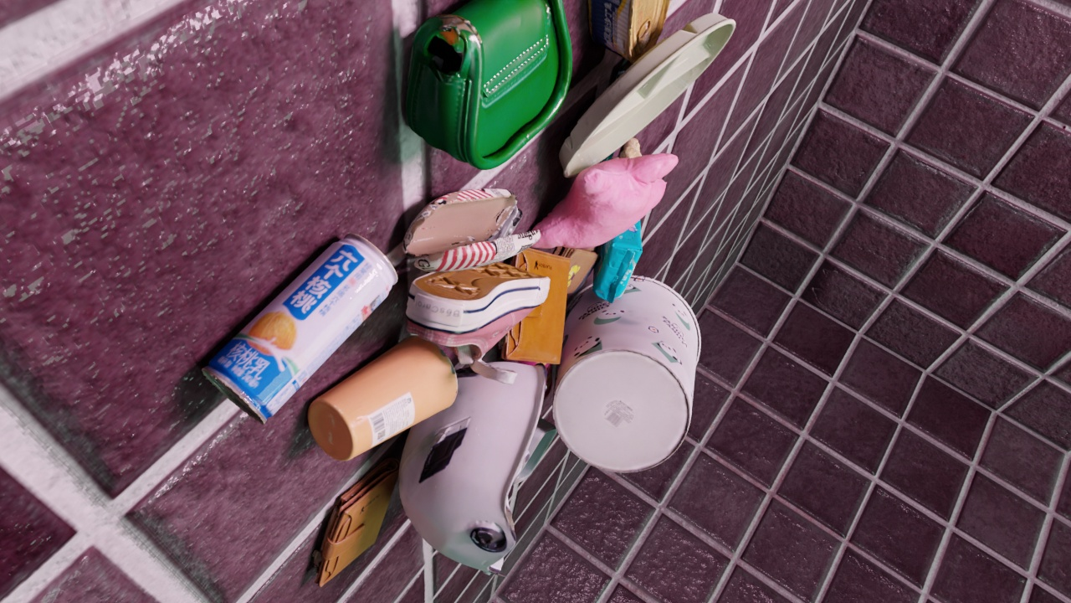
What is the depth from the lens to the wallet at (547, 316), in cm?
89.5
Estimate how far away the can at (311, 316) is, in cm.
52.0
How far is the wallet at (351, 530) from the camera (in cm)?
88.3
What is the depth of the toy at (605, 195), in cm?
88.8
